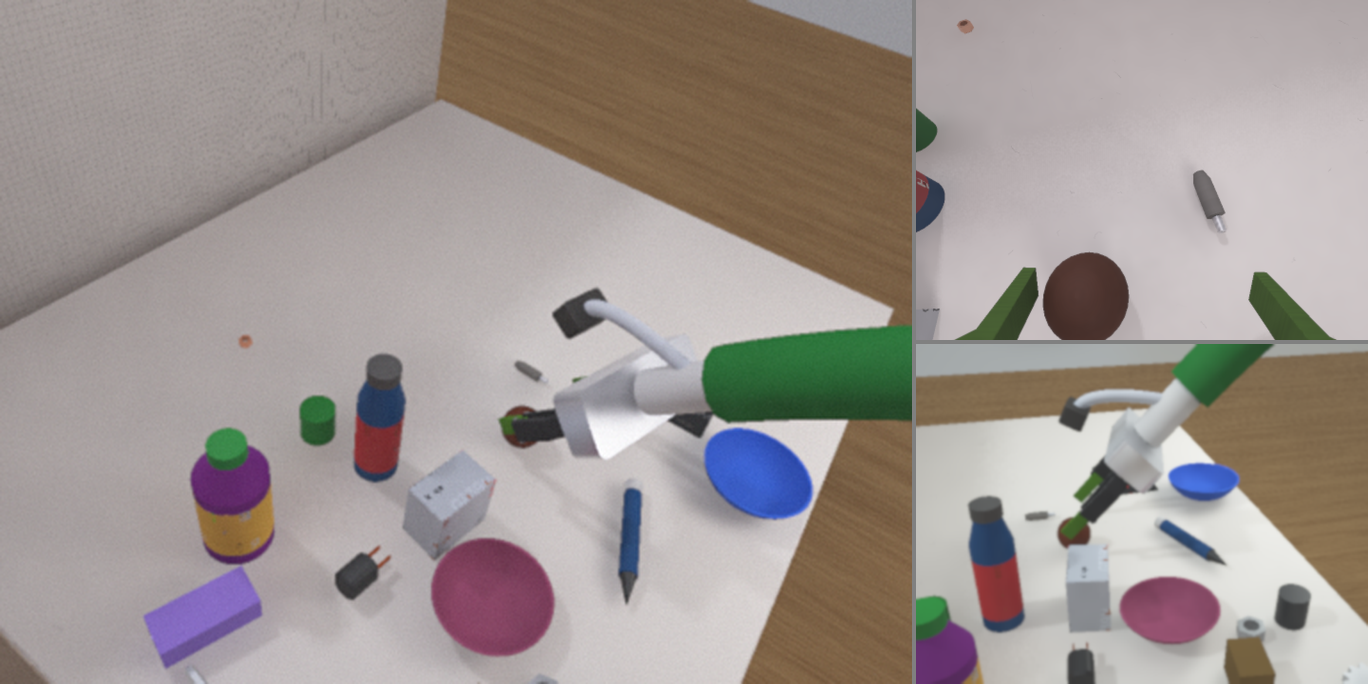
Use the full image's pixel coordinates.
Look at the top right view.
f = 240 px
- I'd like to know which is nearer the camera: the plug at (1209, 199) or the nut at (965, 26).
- Out of the plug at (1209, 199) and the nut at (965, 26), closest to the camera is the plug.
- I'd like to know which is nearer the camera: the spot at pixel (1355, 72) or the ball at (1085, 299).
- Out of the spot at pixel (1355, 72) and the ball at (1085, 299), closest to the camera is the ball at (1085, 299).
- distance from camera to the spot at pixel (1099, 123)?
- Looking through the camera, the spot at pixel (1099, 123) is about 0.197 metres away.
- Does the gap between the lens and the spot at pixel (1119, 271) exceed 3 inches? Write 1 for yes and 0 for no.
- 1
